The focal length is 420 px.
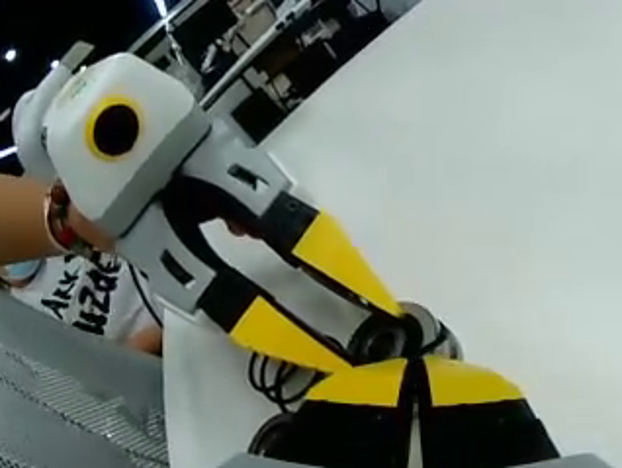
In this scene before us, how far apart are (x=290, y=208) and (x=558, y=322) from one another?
0.11 metres

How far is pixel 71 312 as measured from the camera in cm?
84.7

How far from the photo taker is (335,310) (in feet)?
0.70

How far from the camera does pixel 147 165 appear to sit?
184mm

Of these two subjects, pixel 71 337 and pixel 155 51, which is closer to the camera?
pixel 71 337

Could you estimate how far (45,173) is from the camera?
17.5cm

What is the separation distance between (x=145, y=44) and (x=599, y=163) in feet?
19.56

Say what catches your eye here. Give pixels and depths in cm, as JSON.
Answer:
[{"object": "wheel", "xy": [417, 326], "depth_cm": 13.9}]

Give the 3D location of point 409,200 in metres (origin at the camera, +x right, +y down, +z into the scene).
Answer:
(0.056, -0.019, 0.231)

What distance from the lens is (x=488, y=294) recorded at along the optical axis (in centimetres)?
14.9

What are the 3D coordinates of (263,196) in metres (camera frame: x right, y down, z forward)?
(-0.021, -0.015, 0.177)

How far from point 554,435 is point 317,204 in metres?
0.24

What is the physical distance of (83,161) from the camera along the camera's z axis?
160 millimetres

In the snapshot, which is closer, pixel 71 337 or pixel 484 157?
pixel 484 157

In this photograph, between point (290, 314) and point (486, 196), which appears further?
point (486, 196)

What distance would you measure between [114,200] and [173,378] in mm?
169

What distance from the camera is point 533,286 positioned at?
0.13m

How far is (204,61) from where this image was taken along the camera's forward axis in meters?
3.56
